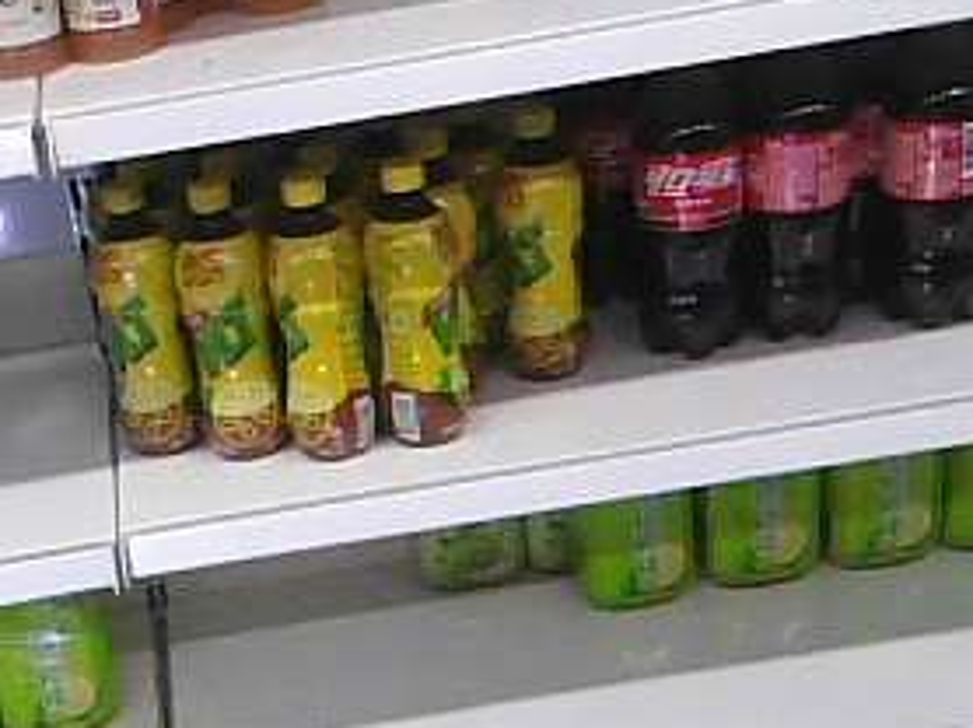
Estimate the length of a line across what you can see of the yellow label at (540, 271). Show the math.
Actual size ≈ 12.4 cm
Opposite edges: (540, 169), (540, 334)
Apparent size = 334 - 169 = 165 px
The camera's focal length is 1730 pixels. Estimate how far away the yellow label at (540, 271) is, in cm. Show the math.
Distance = focal length × actual size / apparent size = 1730 × 12.4 / 165 = 130.0 cm
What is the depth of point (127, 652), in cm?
154.2
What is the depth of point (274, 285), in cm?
120.7
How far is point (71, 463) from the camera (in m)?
1.326
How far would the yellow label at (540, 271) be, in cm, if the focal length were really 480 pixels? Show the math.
Distance = focal length × actual size / apparent size = 480 × 12.4 / 165 = 36.1 cm
